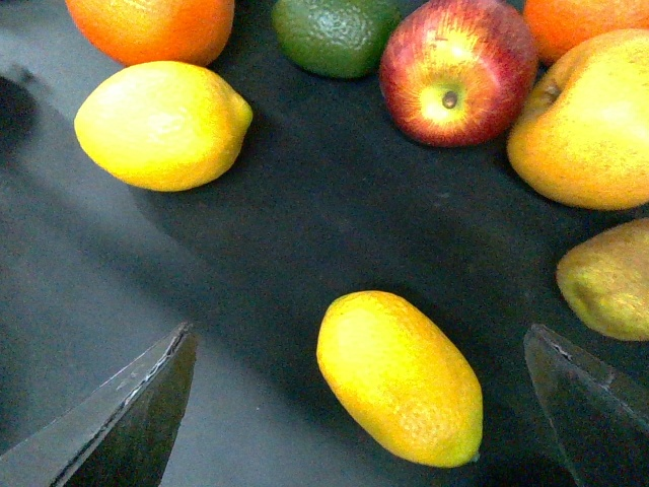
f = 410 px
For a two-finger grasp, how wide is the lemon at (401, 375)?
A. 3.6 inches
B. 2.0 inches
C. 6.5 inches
B
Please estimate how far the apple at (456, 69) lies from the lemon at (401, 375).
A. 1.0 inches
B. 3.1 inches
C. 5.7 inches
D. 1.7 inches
C
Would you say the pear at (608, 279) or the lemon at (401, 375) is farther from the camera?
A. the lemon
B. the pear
B
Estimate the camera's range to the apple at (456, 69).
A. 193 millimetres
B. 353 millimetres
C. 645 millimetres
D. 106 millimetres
A
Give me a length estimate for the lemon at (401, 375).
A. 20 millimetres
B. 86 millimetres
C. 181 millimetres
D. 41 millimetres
B
